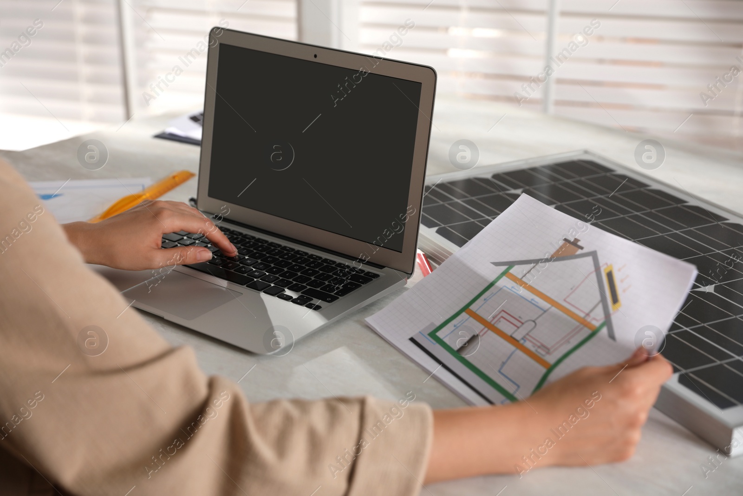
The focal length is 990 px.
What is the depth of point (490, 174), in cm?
132.6
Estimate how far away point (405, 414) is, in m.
0.836
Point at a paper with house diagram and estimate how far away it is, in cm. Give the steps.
Position in the image: (533, 304)
Edge pixels: (384, 338), (694, 268)
Apparent size = √((694 − 384)² + (338 − 268)²) = 318 px
True size ≈ 30.1 cm
Depth = focal length × true size / apparent size = 990 × 30.1 / 318 = 93.7 cm
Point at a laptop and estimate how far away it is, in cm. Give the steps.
Position in the image: (296, 191)
Edge pixels: (221, 340), (364, 57)
Apparent size = √((364 − 221)² + (340 − 57)²) = 317 px
True size ≈ 35.0 cm
Depth = focal length × true size / apparent size = 990 × 35.0 / 317 = 109.3 cm
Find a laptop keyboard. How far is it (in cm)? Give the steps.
Position in the image: (276, 269)
Edge pixels: (162, 241), (373, 280)
Apparent size = √((373 − 162)² + (280 − 241)²) = 215 px
True size ≈ 23.4 cm
Depth = focal length × true size / apparent size = 990 × 23.4 / 215 = 107.7 cm
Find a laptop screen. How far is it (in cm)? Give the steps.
Position in the image: (315, 143)
Edge pixels: (217, 96), (408, 188)
Apparent size = √((408 − 217)² + (188 − 96)²) = 212 px
True size ≈ 24.0 cm
Depth = focal length × true size / apparent size = 990 × 24.0 / 212 = 112.1 cm
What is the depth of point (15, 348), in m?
0.780
